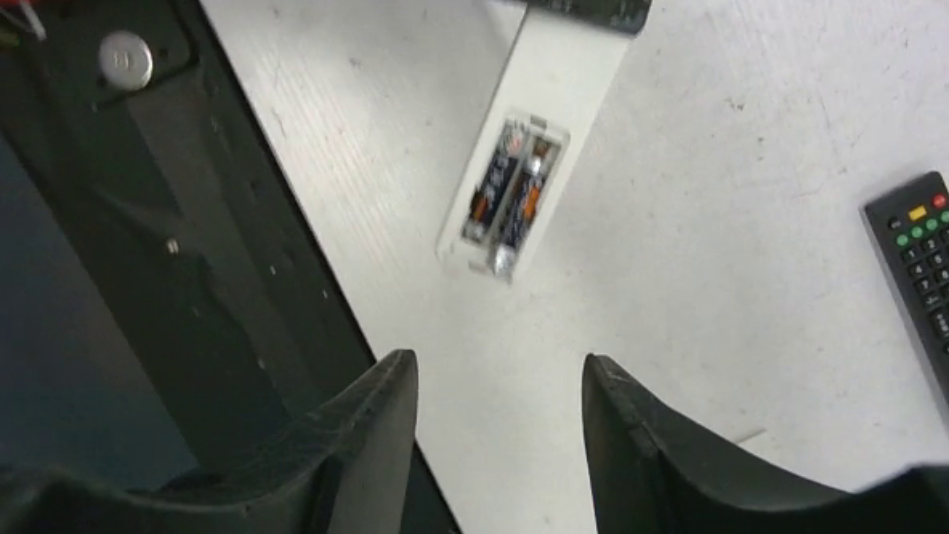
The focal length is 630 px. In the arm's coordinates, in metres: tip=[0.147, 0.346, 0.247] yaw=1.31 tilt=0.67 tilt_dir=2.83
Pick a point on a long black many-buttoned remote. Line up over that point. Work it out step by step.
Long black many-buttoned remote: at (917, 225)
Going straight down, the gripper lands at: (485, 238)
Error right in the image: about 0.262 m
Error up in the image: about 0.012 m
Image right, in the arm's axes = (cos(yaw), sin(yaw)) = (cos(1.31), sin(1.31)) = (0.258, 0.966)
Image up, in the arm's axes = (-sin(yaw), cos(yaw)) = (-0.966, 0.258)
Move = error right * image right + error up * image up = 0.262 * (0.258, 0.966) + 0.012 * (-0.966, 0.258) = (0.056, 0.256) m
Goal = tip + move = (0.147, 0.346) + (0.056, 0.256) = (0.203, 0.602) m
Length of the move = sqrt(0.056^2 + 0.256^2) = 0.262 m
Lined up before the move (within 0.02 m)? 0.262 >= 0.02, so no
